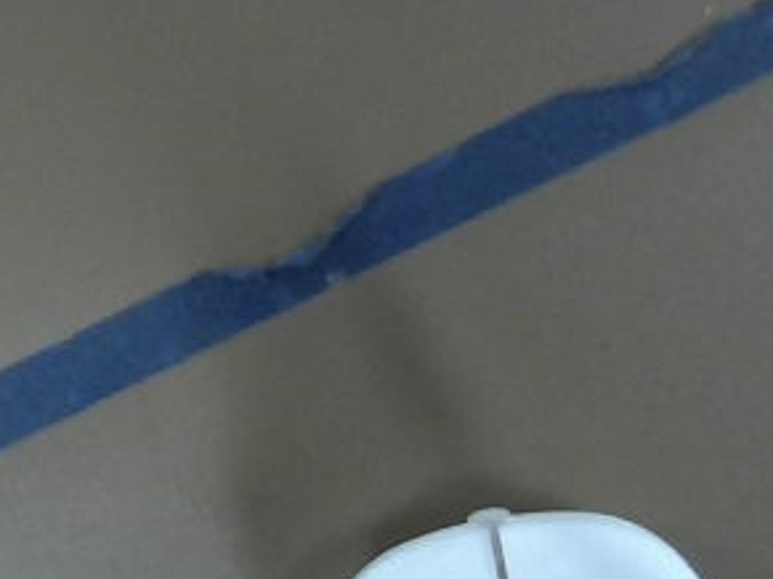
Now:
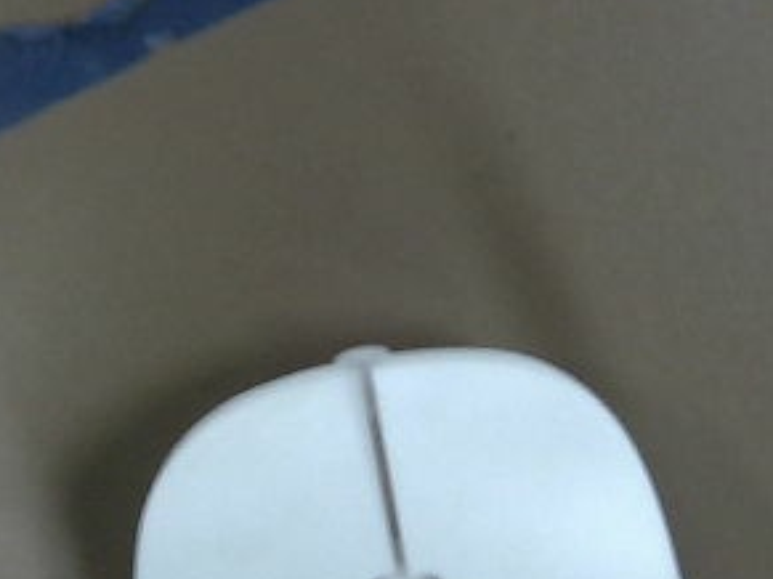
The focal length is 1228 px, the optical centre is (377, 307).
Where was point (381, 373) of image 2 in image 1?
[505, 530]
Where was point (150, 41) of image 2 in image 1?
[329, 278]
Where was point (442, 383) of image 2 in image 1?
[554, 541]
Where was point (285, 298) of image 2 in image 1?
[428, 470]
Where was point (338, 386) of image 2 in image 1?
[472, 541]
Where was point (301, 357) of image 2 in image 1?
[443, 516]
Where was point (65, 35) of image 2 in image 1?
[266, 274]
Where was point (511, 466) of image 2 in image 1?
out of view
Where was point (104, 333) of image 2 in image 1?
[288, 497]
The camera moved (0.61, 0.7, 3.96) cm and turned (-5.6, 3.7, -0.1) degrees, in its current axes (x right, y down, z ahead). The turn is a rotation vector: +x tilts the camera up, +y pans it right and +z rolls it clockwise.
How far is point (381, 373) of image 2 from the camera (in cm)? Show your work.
Same point in image 1: (505, 530)
Lens distortion: small
Without the rotation = (505, 530) rotated by (5.6, -3.7, 0.1) degrees = (424, 407)
Disparity in x = 424 - 381 = 43 px
Pixels from centre = 424 - 377 = 47 px
Depth = (focal length × move right - pixels from centre × move ahead) / disparity = (1228 × 0.61 - 47 × 3.96) / 43 = (749.08 - 186.12) / 43 = 562.96 / 43 = 13.1 cm
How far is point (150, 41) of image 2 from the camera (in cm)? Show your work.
Same point in image 1: (329, 278)
Lens distortion: small
Without the rotation = (329, 278) rotated by (5.6, -3.7, 0.1) degrees = (249, 157)
Disparity in y = 157 - 41 = 116 px
Pixels from centre = 157 - 307 = -150 px
Depth = (focal length × move down - pixels from centre × move ahead) / disparity = (1228 × 0.7 - (-150) × 3.96) / 116 = (859.6 - (-594)) / 116 = 1453.6 / 116 = 12.5 cm
